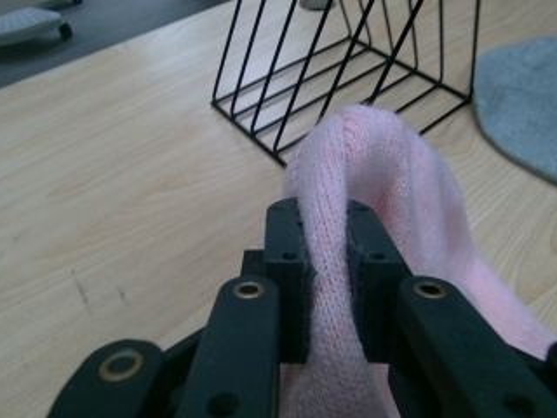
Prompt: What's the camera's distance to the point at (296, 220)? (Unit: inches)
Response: 3.8 inches

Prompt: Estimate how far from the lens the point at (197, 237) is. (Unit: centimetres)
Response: 27.1 centimetres

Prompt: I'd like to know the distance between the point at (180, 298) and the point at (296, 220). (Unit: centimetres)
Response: 16.9 centimetres

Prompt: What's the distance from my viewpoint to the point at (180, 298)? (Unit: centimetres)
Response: 24.2 centimetres

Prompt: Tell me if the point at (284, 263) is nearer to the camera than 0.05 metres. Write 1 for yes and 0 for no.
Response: 0

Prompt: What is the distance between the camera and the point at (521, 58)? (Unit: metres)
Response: 0.385 metres

